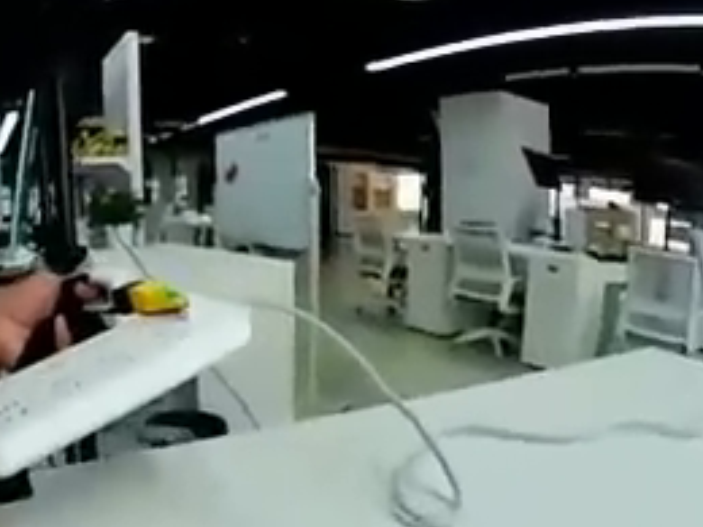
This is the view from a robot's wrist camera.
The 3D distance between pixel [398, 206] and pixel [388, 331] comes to 173cm.
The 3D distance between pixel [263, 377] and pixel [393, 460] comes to 163cm.
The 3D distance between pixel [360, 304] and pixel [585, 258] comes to 235cm.
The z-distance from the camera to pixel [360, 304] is 523cm.
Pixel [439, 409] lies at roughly 59cm from the camera.
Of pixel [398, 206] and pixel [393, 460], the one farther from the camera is pixel [398, 206].
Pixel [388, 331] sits 442cm from the camera.
